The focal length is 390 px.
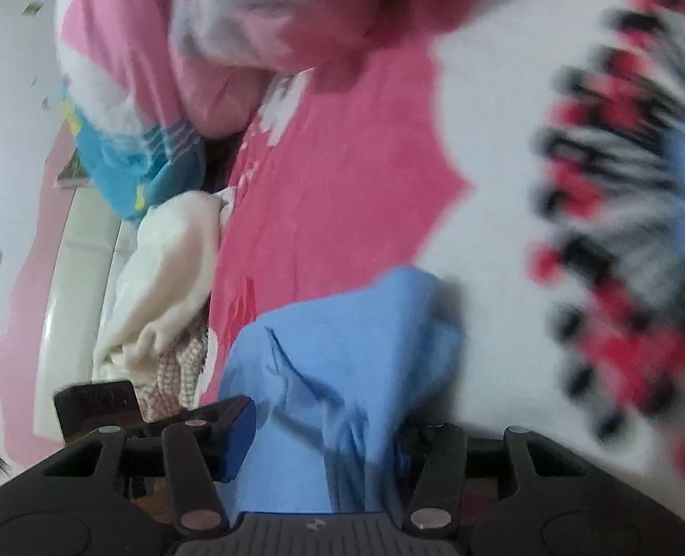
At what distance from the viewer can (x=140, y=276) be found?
1.697 feet

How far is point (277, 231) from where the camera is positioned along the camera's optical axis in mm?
314

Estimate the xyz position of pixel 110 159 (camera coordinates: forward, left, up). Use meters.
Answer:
(0.661, 0.445, 0.243)

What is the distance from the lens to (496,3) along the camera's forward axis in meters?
0.12

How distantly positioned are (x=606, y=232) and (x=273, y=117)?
0.45 meters

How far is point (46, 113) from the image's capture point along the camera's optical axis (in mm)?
1038

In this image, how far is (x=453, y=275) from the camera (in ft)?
0.41

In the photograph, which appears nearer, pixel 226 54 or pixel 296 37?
pixel 296 37

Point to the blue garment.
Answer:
[346,362]

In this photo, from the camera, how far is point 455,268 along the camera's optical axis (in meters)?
0.12

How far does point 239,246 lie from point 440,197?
1.068ft

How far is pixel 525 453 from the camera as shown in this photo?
7.3 cm

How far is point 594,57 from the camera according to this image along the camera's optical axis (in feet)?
0.27

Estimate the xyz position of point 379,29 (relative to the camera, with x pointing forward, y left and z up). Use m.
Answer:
(0.195, -0.023, 0.143)

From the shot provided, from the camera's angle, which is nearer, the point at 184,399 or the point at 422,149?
the point at 422,149

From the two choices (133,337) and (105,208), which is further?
(105,208)

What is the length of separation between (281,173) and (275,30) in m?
0.18
